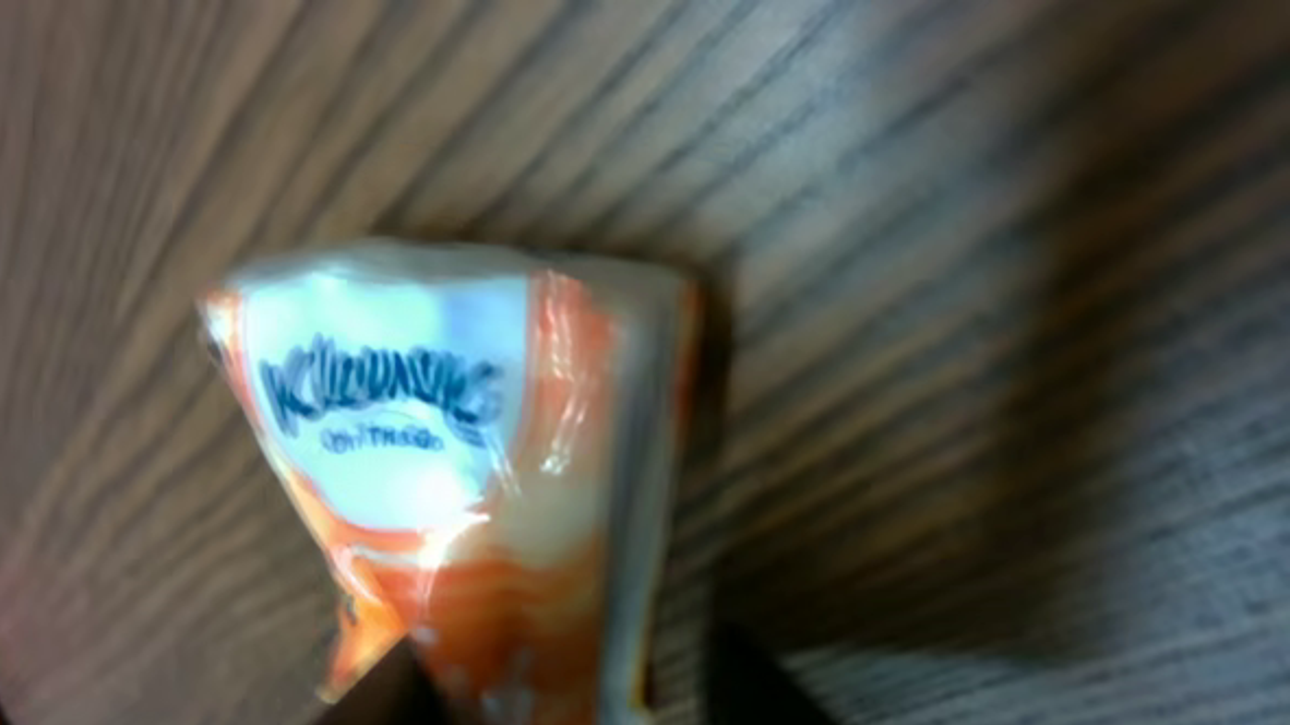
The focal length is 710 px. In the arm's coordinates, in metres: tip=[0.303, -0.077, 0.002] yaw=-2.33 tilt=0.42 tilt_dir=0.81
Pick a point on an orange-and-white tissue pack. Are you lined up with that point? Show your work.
Orange-and-white tissue pack: at (457, 374)
Going straight down, the gripper lands at: (583, 650)
Offset right in the picture ≈ -0.007 m
Offset up in the picture ≈ 0.044 m
Picture right, in the arm's axes = (cos(yaw), sin(yaw)) = (cos(-2.33), sin(-2.33)) = (-0.688, -0.725)
Picture up, in the arm's axes = (-sin(yaw), cos(yaw)) = (0.725, -0.688)
Move = offset right * picture right + offset up * picture up = -0.007 * (-0.688, -0.725) + 0.044 * (0.725, -0.688) = (0.037, -0.025) m
Target = tip + move = (0.303, -0.077) + (0.037, -0.025) = (0.340, -0.102) m
Length of the move = sqrt(0.037^2 + (-0.025)^2) = 0.045 m
Lined up (within 0.02 m)? 0.045 >= 0.02, so no
